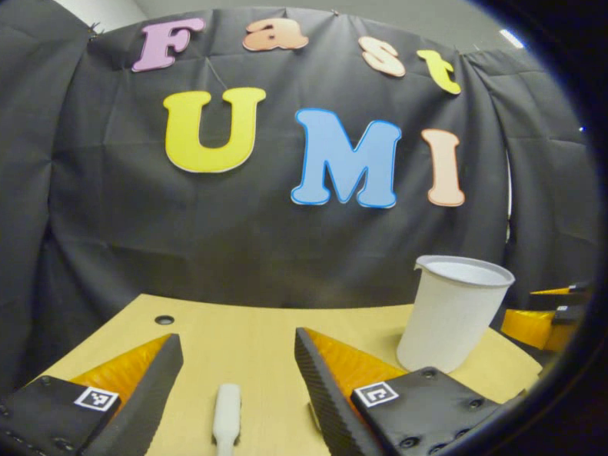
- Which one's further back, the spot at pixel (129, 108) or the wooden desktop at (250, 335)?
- The spot at pixel (129, 108).
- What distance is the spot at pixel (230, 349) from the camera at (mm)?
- 489 mm.
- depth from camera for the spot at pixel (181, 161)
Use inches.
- 30.0 in.
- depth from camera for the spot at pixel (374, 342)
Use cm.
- 58.3 cm.
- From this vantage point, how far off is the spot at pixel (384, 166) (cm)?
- 85.9 cm.
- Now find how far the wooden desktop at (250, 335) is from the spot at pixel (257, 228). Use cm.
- 39.5 cm.
